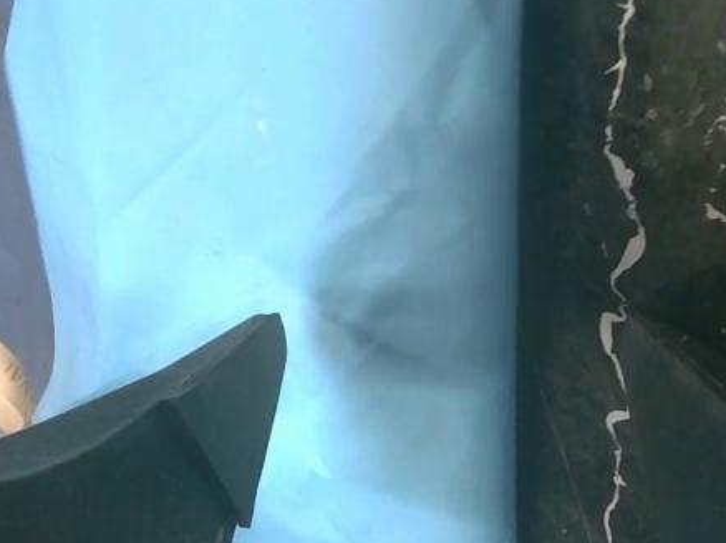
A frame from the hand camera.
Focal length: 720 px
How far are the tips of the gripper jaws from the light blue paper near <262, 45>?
6.5cm
